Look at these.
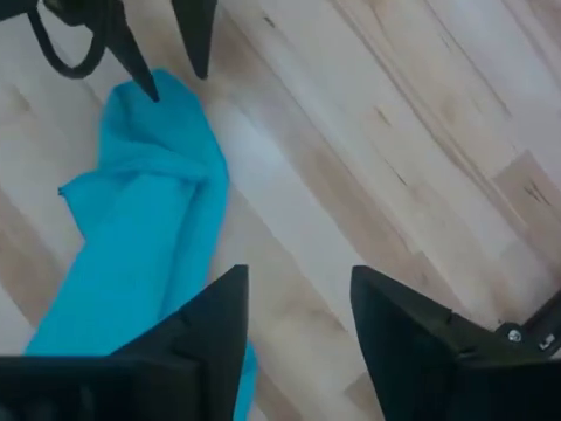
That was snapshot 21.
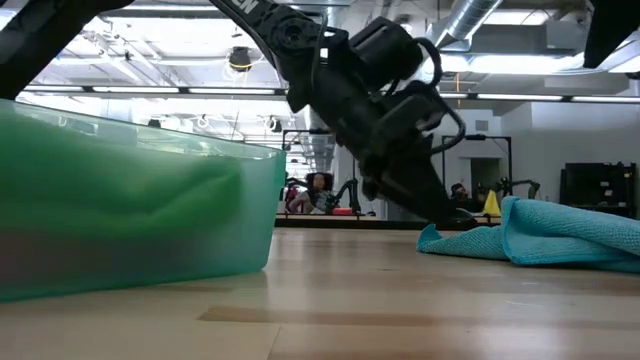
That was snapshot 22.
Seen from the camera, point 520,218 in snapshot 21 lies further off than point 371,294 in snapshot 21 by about 23.6cm.
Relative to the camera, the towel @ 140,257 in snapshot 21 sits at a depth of 24.2cm.
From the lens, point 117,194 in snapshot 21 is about 25.9cm away.
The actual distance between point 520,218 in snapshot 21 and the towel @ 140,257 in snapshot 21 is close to 30.5cm.
